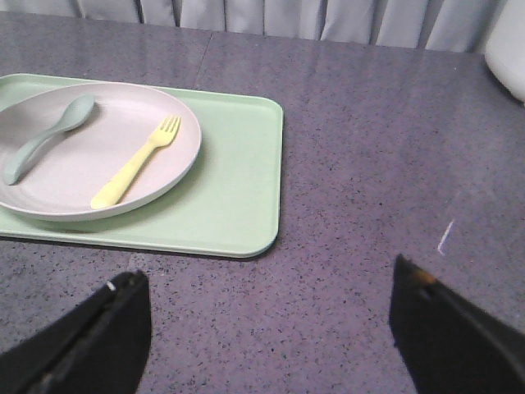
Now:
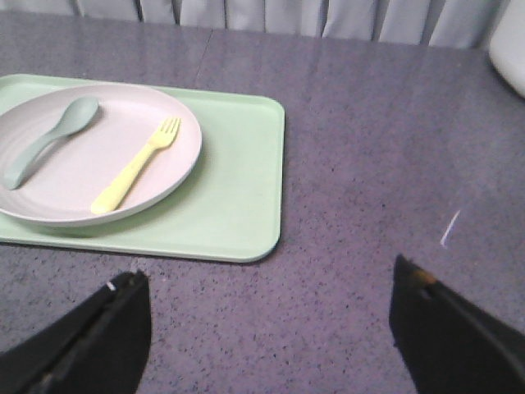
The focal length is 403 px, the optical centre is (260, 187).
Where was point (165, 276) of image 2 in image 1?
[163, 271]
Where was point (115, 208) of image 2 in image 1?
[114, 204]
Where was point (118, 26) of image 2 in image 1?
[118, 28]
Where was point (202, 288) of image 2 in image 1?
[200, 283]
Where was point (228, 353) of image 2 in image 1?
[226, 347]
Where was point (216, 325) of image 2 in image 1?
[213, 319]
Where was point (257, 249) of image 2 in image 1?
[255, 245]
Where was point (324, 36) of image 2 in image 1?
[322, 39]
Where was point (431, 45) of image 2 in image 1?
[427, 49]
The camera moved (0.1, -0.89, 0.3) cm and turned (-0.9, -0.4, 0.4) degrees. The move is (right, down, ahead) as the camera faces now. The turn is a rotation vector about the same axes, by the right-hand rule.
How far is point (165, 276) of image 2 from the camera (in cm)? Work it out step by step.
In image 1: (163, 271)
Lens distortion: small
With the camera's turn undone = (163, 271) rotated by (0.9, 0.4, -0.4) degrees = (167, 265)
Parallax in y = 265 − 276 = -11 px
Pixels from centre = 265 − 187 = 78 px
Depth = (focal length × move down − pixels from centre × move ahead) / parallax = (403 × (-0.89) − 78 × 0.3) / (-11) = (-358.67 − 23.4) / (-11) = -382.07 / (-11) = 34.7 cm
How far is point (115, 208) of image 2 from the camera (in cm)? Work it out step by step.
In image 1: (114, 204)
Lens distortion: small
With the camera's turn undone = (114, 204) rotated by (0.9, 0.4, -0.4) degrees = (117, 199)
Parallax in y = 199 − 208 = -9 px, too small to triangulate
Depth ≈ 38.6 cm
